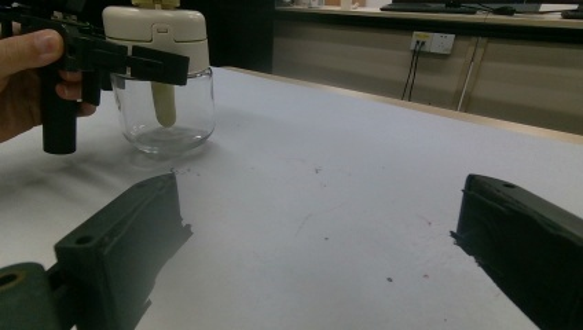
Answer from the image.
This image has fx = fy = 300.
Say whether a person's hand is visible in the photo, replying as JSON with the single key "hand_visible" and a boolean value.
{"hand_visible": true}
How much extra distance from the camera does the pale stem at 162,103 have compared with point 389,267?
That's about 7.5 centimetres.
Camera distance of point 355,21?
Maybe 144.0 centimetres.
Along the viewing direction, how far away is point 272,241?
19.6 centimetres or so.
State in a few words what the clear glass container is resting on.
a white tabletop
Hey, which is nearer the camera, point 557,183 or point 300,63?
Closer: point 557,183
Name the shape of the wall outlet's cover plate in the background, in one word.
Rectangular
